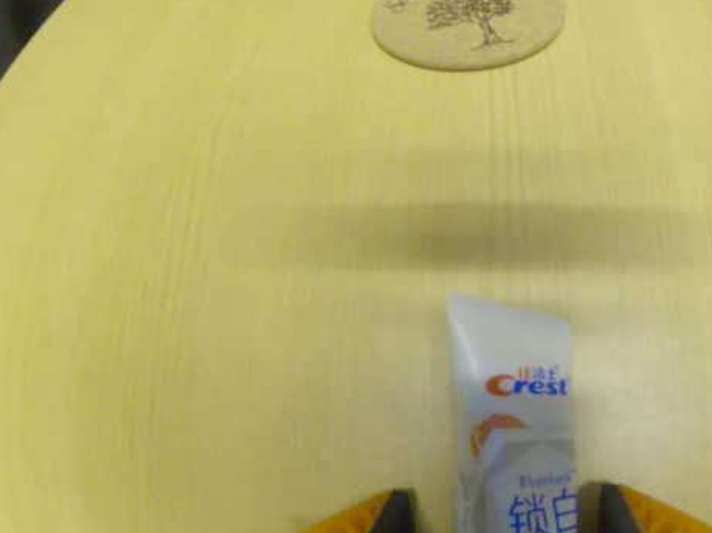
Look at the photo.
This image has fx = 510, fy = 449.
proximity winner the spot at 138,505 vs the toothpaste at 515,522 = the toothpaste at 515,522
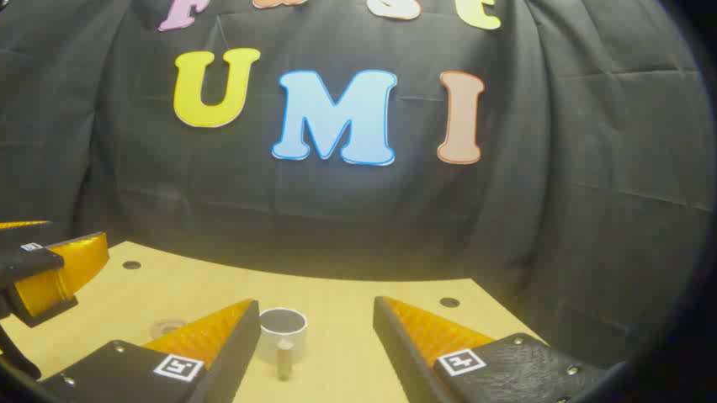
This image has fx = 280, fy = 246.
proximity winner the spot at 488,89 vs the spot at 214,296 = the spot at 214,296
